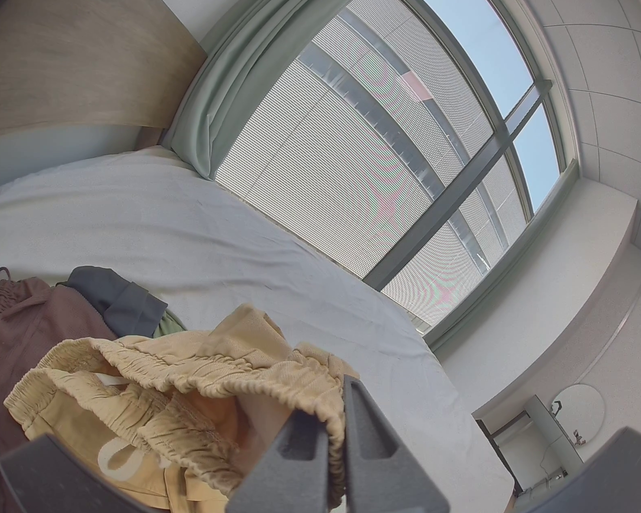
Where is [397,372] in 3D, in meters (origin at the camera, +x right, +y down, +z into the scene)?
(0.290, 0.436, 0.691)

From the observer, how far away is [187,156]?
2.670ft

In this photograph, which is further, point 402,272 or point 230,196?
point 402,272

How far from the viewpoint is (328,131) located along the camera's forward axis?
3.474 ft

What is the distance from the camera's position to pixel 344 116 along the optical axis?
1036mm

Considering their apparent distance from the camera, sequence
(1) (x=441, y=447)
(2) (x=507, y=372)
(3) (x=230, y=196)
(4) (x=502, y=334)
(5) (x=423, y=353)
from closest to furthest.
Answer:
(1) (x=441, y=447), (3) (x=230, y=196), (5) (x=423, y=353), (2) (x=507, y=372), (4) (x=502, y=334)

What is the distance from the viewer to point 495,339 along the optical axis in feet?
4.830

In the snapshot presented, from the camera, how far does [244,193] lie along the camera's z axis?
110.9 cm

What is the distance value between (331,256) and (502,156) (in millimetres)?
1625

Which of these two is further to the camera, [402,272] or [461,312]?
[461,312]

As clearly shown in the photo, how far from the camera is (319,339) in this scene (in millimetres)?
555

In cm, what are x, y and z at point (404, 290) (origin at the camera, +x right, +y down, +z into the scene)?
(68.0, 27.7, 162.0)

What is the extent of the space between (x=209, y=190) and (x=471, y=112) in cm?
176.7

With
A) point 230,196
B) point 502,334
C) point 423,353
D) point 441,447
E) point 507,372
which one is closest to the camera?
point 441,447

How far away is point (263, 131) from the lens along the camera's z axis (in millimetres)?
980

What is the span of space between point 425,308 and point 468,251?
0.657 meters

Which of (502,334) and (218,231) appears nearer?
(218,231)

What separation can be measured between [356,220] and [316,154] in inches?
19.31

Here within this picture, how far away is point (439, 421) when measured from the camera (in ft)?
1.832

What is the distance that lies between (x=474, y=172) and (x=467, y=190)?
0.159 m

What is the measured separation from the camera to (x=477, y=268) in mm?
1713

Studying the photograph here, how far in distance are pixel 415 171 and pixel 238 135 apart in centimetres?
110.0

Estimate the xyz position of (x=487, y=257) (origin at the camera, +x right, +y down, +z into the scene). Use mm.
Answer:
(1615, -13, 1683)
